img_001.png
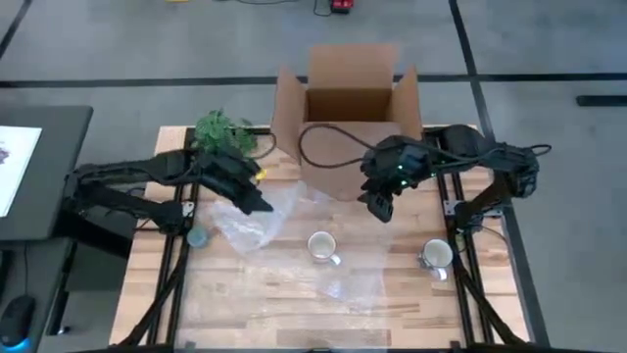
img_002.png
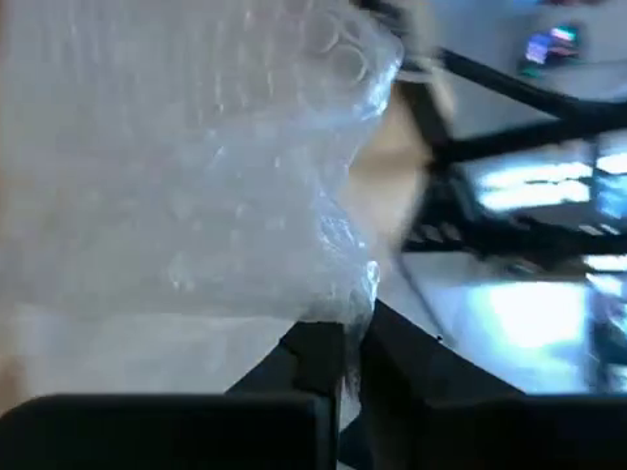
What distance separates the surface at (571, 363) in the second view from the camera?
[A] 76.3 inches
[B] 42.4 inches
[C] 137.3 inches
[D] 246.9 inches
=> C
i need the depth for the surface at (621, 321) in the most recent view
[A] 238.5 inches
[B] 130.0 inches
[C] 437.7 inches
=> B
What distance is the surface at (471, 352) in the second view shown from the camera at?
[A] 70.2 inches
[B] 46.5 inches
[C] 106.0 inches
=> C
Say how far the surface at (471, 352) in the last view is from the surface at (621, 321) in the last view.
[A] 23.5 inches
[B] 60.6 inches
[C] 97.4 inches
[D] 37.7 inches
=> B
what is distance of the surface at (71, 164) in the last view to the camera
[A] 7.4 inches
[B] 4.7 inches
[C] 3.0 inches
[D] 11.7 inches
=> D
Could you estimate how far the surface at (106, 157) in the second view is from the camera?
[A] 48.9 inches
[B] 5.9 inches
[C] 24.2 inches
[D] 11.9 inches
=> D
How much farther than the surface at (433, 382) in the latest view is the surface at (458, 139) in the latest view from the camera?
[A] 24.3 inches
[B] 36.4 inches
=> A
